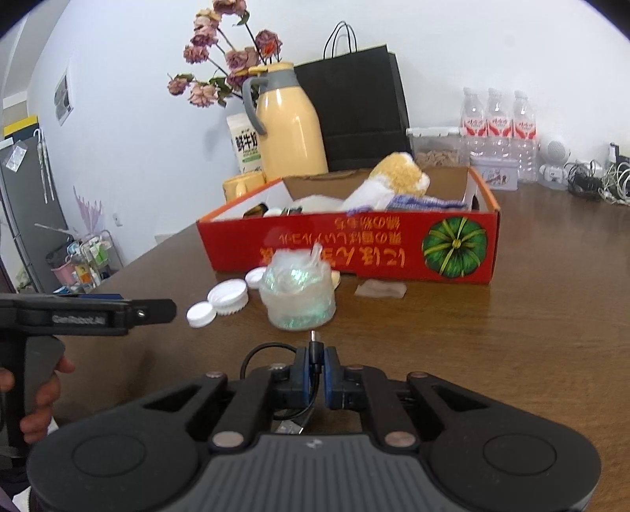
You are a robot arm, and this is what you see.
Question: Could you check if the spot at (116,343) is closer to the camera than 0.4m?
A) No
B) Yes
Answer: B

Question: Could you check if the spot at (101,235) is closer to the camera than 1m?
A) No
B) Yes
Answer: A

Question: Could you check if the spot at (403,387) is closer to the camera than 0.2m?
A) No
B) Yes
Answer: B

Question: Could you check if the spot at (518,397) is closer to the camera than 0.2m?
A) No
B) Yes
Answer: B

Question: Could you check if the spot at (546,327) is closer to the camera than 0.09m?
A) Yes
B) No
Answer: B

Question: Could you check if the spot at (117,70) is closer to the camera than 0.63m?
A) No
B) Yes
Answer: A

